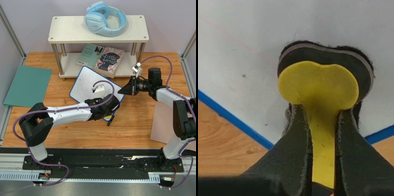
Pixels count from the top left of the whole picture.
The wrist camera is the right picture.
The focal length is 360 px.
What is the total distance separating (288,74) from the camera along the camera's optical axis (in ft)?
0.433

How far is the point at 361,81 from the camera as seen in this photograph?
131 mm

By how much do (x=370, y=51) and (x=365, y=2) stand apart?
0.070 ft

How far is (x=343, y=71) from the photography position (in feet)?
0.415

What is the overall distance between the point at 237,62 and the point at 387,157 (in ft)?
0.431

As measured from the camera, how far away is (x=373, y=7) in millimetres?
126

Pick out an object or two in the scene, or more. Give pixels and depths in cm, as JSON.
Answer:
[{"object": "small yellow eraser", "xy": [319, 88], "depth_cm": 13.1}]

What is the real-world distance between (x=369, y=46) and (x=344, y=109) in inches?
1.08

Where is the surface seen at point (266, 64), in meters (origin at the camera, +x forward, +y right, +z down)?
(0.154, -0.012, -0.014)

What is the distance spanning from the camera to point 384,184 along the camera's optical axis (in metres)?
0.076

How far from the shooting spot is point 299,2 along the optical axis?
0.130 meters

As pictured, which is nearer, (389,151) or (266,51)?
(266,51)

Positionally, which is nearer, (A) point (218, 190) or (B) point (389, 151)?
(A) point (218, 190)

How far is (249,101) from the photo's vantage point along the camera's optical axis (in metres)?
0.172

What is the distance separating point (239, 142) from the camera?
8.39 inches

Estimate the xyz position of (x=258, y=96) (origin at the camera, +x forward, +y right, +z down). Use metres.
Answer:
(0.169, -0.017, -0.001)

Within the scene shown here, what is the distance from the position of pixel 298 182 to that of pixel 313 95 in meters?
0.055
